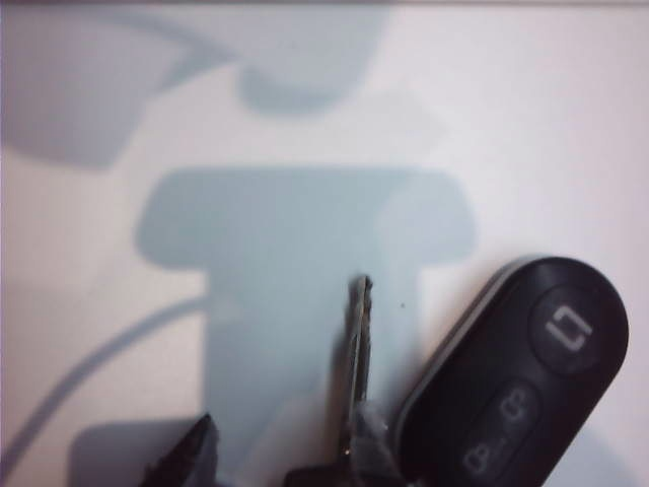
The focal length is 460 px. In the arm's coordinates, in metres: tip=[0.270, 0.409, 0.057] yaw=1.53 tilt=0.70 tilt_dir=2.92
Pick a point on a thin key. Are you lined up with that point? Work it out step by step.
Thin key: pixel (326, 472)
Spot straight below the gripper: (284, 402)
Gap right in the picture ≈ 0.010 m
Gap up in the picture ≈ -0.016 m
Picture right, in the arm's axes = (cos(yaw), sin(yaw)) = (cos(1.53), sin(1.53)) = (0.041, 0.999)
Picture up, in the arm's axes = (-sin(yaw), cos(yaw)) = (-0.999, 0.041)
Move = gap right × picture right + gap up × picture up = 0.010 × (0.041, 0.999) + (-0.016) × (-0.999, 0.041) = (0.016, 0.009) m
Goal = tip + move = (0.270, 0.409) + (0.016, 0.009) = (0.286, 0.418) m
Length of the move = √(0.016² + 0.009²) = 0.018 m
Lined up (within 0.02 m)? 0.018 < 0.02, so yes
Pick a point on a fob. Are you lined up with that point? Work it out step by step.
Fob: pixel (521, 370)
Spot straight below the gripper: (284, 402)
Gap right in the picture ≈ 0.052 m
Gap up in the picture ≈ 0.010 m
Picture right, in the arm's axes = (cos(yaw), sin(yaw)) = (cos(1.53), sin(1.53)) = (0.041, 0.999)
Picture up, in the arm's axes = (-sin(yaw), cos(yaw)) = (-0.999, 0.041)
Move = gap right × picture right + gap up × picture up = 0.052 × (0.041, 0.999) + 0.010 × (-0.999, 0.041) = (-0.008, 0.052) m
Goal = tip + move = (0.270, 0.409) + (-0.008, 0.052) = (0.262, 0.461) m
Length of the move = √((-0.008)² + 0.052²) = 0.053 m
Lined up (within 0.02 m)? 0.053 ≥ 0.02, so no
